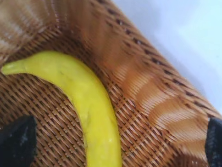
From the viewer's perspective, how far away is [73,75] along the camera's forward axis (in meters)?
0.222

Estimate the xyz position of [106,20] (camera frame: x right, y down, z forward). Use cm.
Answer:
(-0.4, -5.3, 19.6)

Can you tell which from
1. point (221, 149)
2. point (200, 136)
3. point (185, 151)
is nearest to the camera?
point (221, 149)

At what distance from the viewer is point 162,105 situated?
0.711ft

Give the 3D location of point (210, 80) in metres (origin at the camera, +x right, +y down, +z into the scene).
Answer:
(0.114, -0.003, 0.266)

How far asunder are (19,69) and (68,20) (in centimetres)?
7.1

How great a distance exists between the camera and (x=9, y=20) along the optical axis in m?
0.223

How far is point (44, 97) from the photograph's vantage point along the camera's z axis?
0.834ft

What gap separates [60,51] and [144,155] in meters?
0.142

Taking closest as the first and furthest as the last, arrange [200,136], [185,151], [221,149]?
[221,149], [200,136], [185,151]

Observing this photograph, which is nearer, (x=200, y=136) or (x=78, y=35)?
(x=200, y=136)

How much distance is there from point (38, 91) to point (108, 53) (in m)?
0.087

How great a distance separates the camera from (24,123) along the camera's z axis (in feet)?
0.358

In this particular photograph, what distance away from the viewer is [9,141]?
98 millimetres

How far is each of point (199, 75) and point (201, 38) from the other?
43 mm

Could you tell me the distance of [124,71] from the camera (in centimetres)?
22.7

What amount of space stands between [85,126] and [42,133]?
2.33 inches

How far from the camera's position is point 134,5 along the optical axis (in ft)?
0.876

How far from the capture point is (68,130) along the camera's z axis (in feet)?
0.823

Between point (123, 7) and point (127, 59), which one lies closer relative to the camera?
point (127, 59)

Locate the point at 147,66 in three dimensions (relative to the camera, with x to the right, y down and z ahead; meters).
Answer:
(0.031, -0.015, 0.194)

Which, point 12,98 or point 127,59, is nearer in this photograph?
point 127,59

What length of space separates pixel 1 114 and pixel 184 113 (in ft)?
0.601
